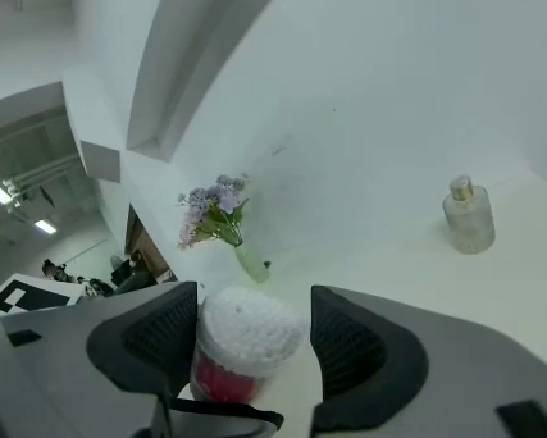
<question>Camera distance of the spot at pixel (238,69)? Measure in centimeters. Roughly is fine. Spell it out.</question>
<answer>Forty-two centimetres.</answer>
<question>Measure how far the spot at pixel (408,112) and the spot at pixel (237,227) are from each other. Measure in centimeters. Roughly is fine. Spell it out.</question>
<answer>Forty-seven centimetres.</answer>
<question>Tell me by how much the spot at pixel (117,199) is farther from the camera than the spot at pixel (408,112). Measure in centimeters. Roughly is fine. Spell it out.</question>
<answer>One hundred thirty-five centimetres.</answer>
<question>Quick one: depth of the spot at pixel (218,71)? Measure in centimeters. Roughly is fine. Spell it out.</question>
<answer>Forty-five centimetres.</answer>
